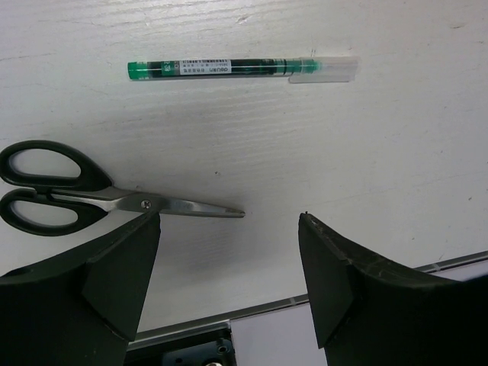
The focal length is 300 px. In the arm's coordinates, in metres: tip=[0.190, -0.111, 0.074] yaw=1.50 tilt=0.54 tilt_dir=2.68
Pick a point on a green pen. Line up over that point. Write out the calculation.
Green pen: pixel (303, 69)
Where the gripper would land: (210, 174)
Offset right in the picture ≈ 0.059 m
Offset up in the picture ≈ 0.069 m
Picture right, in the arm's axes = (cos(yaw), sin(yaw)) = (cos(1.50), sin(1.50)) = (0.071, 0.997)
Picture up, in the arm's axes = (-sin(yaw), cos(yaw)) = (-0.997, 0.071)
Move = offset right × picture right + offset up × picture up = 0.059 × (0.071, 0.997) + 0.069 × (-0.997, 0.071) = (-0.065, 0.064) m
Target = tip + move = (0.190, -0.111) + (-0.065, 0.064) = (0.125, -0.047) m
Length of the move = √((-0.065)² + 0.064²) = 0.091 m
Lined up already (within 0.02 m)? 0.091 ≥ 0.02, so no
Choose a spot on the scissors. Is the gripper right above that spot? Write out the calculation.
Scissors: pixel (88, 194)
Where the gripper would land: (210, 174)
Offset right in the picture ≈ -0.080 m
Offset up in the picture ≈ -0.006 m
Picture right, in the arm's axes = (cos(yaw), sin(yaw)) = (cos(1.50), sin(1.50)) = (0.071, 0.997)
Picture up, in the arm's axes = (-sin(yaw), cos(yaw)) = (-0.997, 0.071)
Move = offset right × picture right + offset up × picture up = -0.080 × (0.071, 0.997) + (-0.006) × (-0.997, 0.071) = (0.000, -0.080) m
Target = tip + move = (0.190, -0.111) + (0.000, -0.080) = (0.190, -0.191) m
Length of the move = √(0.000² + (-0.080)²) = 0.080 m
Lined up (within 0.02 m)? 0.080 ≥ 0.02, so no
